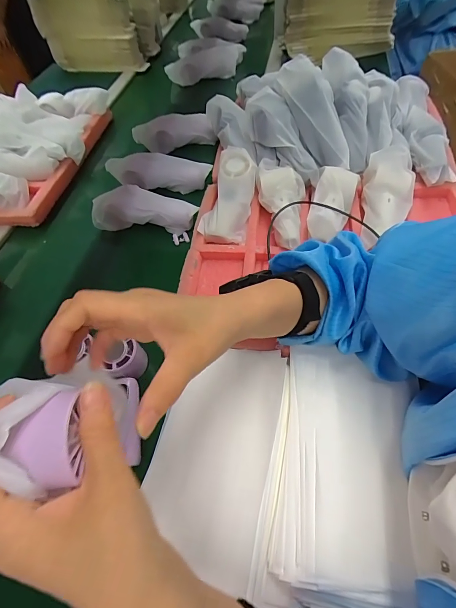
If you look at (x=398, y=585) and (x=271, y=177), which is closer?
(x=398, y=585)

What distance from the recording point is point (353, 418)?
345 millimetres

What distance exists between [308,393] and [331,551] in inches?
5.49

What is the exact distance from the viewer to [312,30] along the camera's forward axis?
2.735ft

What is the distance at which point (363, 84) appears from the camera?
1.749 feet

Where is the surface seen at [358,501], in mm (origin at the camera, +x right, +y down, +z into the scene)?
(125, 190, 309)

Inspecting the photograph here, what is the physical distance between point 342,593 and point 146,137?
74.8 centimetres

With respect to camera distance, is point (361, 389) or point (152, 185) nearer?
point (361, 389)

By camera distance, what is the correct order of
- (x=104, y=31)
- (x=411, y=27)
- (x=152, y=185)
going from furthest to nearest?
(x=411, y=27) → (x=104, y=31) → (x=152, y=185)

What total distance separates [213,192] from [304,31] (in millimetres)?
602

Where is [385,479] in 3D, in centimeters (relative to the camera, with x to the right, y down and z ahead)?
(15.4, 17.2, 31.6)

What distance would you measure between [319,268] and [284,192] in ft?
0.762

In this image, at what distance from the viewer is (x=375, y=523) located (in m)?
0.297

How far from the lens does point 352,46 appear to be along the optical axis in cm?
87.8

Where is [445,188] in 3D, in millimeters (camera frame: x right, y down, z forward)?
(360, -190, 533)

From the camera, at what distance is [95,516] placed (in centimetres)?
16.2

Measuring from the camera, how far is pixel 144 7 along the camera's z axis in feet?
3.060

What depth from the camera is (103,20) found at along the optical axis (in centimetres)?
83.9

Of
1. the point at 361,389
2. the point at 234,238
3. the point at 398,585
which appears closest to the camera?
the point at 398,585

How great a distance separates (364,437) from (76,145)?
720mm

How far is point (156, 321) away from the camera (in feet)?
0.713

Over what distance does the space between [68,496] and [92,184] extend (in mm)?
726

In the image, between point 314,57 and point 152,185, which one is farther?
point 314,57
